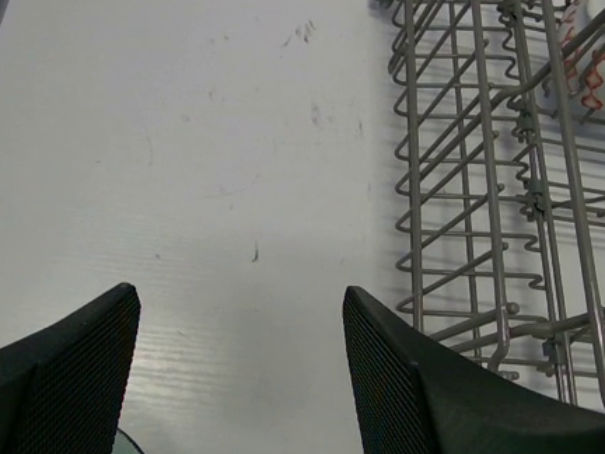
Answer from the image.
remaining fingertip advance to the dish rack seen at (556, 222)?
It's 210 millimetres.
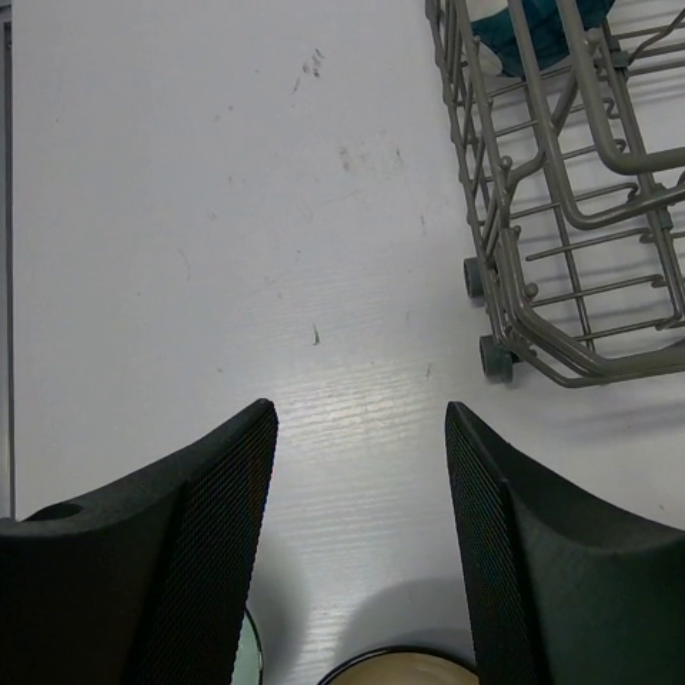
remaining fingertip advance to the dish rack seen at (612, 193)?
It's 243 millimetres.
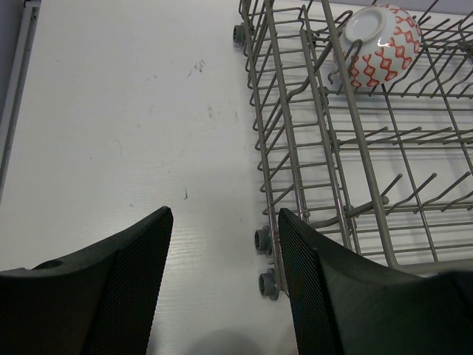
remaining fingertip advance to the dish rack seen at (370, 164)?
It's 30 millimetres.
